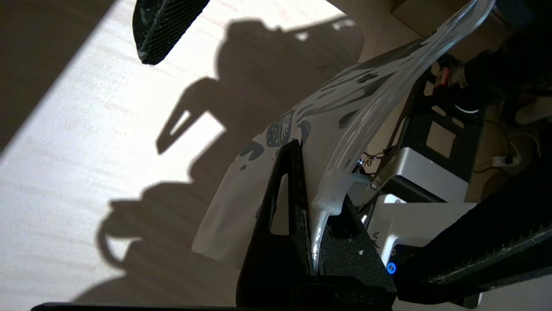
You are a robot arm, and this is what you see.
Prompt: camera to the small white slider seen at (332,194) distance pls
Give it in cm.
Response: 8.5 centimeters

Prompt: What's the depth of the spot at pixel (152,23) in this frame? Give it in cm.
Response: 8.4 centimeters

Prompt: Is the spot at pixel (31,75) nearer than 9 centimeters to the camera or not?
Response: no

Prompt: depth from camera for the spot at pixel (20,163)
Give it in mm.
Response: 175 millimeters

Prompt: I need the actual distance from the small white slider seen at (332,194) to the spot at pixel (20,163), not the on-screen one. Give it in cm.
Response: 19.9 centimeters

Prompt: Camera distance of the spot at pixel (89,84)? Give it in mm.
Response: 195 millimeters

